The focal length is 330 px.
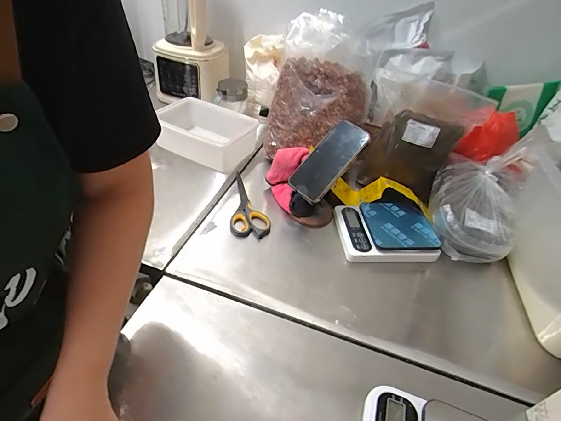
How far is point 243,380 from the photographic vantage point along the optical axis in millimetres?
415

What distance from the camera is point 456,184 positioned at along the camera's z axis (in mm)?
627

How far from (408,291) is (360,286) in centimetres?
8.5

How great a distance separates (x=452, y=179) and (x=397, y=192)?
10.3 centimetres

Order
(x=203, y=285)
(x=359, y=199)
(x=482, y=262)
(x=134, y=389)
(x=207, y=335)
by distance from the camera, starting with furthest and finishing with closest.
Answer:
(x=359, y=199) > (x=482, y=262) > (x=203, y=285) > (x=207, y=335) > (x=134, y=389)

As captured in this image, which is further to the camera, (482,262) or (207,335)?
(482,262)

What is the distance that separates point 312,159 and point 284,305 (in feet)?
0.913

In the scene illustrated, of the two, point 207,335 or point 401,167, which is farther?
point 401,167

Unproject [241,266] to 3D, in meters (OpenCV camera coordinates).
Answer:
(-0.066, 0.094, 0.551)

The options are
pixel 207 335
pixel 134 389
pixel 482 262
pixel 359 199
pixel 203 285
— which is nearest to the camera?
pixel 134 389

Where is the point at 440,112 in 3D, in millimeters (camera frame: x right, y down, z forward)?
(310, -190, 638)

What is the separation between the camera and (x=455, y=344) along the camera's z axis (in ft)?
1.554

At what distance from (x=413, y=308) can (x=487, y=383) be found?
13.0 centimetres

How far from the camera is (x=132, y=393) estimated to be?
0.393 m

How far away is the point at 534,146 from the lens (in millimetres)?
534

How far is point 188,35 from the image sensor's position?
2.850ft

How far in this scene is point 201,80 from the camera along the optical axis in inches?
34.89

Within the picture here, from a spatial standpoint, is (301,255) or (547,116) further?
(547,116)

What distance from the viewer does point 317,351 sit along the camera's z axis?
17.85 inches

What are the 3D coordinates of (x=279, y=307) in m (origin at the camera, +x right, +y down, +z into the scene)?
(-0.002, 0.146, 0.493)

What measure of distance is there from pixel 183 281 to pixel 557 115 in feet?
2.771

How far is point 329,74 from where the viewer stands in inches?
26.52

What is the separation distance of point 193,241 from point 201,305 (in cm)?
13.2
